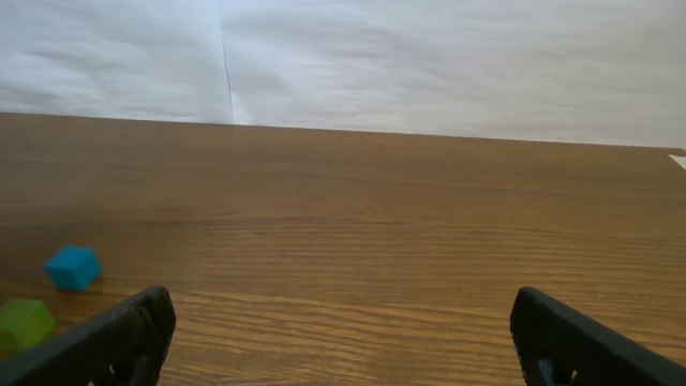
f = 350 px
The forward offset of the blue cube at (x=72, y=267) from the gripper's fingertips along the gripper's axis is 16 cm.
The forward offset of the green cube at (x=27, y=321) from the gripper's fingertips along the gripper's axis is 10 cm.
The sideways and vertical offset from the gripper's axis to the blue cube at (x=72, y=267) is 24 cm to the left and 12 cm down.
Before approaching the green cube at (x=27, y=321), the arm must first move 23 cm to the left and 13 cm down.
